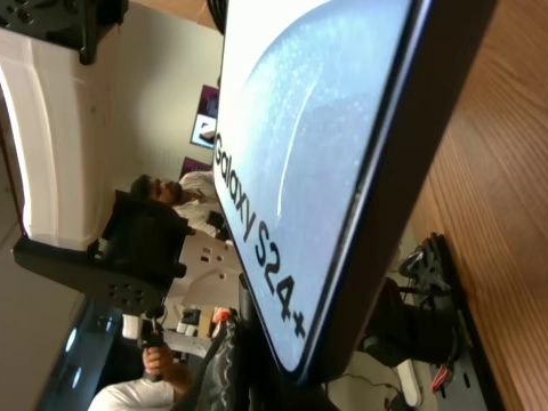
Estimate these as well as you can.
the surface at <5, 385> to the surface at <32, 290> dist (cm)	92.4
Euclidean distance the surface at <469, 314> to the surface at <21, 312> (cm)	451.7
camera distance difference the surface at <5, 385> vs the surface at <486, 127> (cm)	298.7
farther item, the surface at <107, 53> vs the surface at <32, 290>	surface at <32, 290>
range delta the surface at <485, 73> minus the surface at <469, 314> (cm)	10.0
